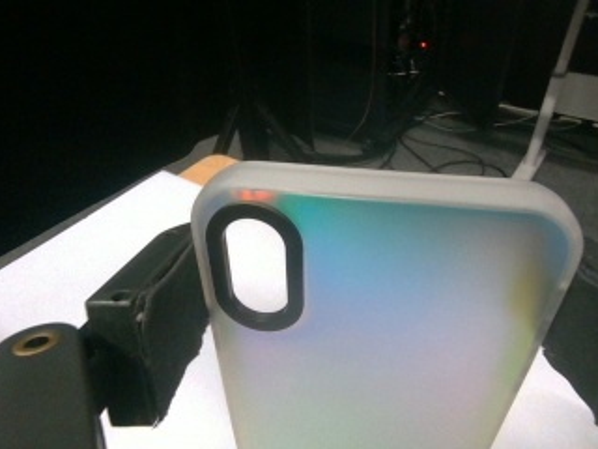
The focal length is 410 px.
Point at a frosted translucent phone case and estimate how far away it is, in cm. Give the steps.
Location: (378, 317)
Edge pixels: (206, 304), (559, 304)
Span in the image = 559 - 206 = 353 px
Real span: about 6.9 cm
Distance from the camera = focal length * real span / span in the image = 410 * 6.9 / 353 = 8.0 cm
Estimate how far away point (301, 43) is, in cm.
130.6
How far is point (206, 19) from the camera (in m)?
1.361
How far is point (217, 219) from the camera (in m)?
0.073
